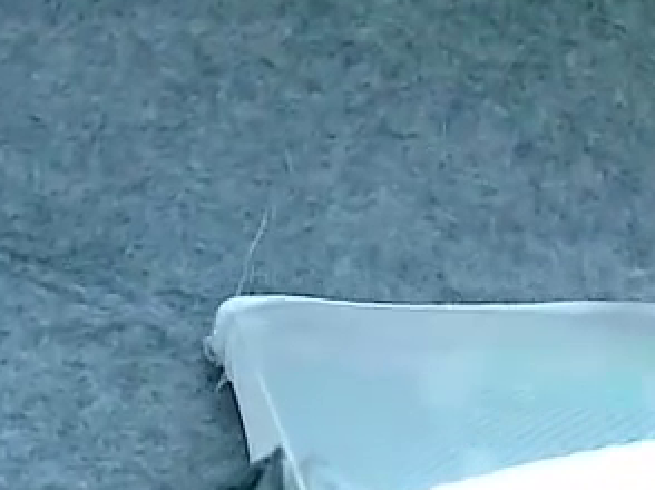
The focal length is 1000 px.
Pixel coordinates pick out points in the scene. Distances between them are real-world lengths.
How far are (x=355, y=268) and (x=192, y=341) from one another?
0.180 ft

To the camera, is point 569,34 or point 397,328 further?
point 569,34

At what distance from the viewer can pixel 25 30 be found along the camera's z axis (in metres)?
0.338

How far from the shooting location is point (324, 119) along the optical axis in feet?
1.087

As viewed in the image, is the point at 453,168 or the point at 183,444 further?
the point at 453,168

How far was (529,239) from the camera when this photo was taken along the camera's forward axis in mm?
318

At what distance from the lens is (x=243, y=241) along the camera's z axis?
31.3cm

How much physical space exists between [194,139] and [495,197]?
0.321ft

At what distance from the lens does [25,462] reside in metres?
0.282

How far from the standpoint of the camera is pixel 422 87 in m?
0.338

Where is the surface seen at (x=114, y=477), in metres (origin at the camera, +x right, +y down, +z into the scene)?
(-0.061, 0.066, 0.282)

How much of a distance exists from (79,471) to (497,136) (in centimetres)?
16.8

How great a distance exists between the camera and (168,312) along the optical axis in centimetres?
30.2

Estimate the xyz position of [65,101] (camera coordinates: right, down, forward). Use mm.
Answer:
(-84, -46, 329)

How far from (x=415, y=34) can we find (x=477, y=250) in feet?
0.262

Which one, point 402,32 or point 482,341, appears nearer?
point 482,341

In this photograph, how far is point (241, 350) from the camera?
0.285 metres

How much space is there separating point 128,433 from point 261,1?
153 mm

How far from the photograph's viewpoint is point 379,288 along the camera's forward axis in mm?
309

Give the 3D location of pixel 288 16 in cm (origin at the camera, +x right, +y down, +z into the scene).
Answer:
(-1.3, -7.6, 34.6)

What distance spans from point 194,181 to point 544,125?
0.115m
